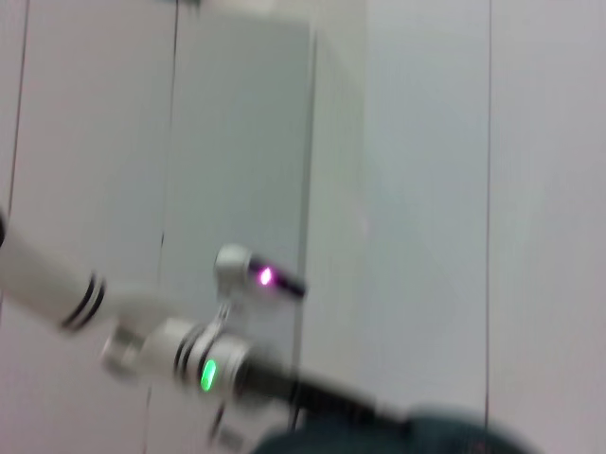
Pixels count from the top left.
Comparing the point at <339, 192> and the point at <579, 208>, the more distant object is the point at <339, 192>.
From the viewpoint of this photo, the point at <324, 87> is 1.42 meters away.
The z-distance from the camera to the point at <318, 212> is 1.41 meters.
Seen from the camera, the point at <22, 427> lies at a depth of 1.40 meters.
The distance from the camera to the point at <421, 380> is 0.90 meters.
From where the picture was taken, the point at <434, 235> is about 0.90 meters away.
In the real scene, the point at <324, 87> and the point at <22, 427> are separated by 1.11 meters, point to point.
